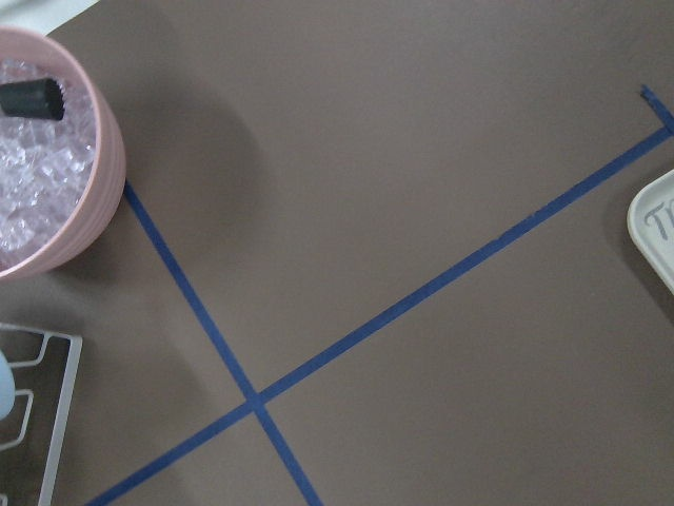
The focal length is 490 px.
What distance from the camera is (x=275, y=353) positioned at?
378 mm

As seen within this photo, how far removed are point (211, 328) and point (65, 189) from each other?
15.5 cm

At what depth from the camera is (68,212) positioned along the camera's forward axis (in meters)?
0.375

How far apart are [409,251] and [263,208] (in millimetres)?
121

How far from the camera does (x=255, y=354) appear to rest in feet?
1.239

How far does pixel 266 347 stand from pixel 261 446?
7.4cm

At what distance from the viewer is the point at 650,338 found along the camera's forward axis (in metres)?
0.390

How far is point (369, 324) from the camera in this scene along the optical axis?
1.262 ft

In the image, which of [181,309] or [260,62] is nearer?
[181,309]

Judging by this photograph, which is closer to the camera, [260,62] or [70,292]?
[70,292]

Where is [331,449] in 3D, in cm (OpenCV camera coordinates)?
(-0.5, 14.7, 37.1)

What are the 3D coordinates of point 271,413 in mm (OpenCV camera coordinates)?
(-50, 120, 373)

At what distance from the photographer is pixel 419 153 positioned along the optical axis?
0.403m

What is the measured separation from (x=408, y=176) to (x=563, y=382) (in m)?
0.203

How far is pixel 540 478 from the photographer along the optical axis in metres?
0.374

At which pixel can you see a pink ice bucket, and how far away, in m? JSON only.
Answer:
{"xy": [42, 189], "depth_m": 0.377}

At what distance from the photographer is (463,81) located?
0.412 meters
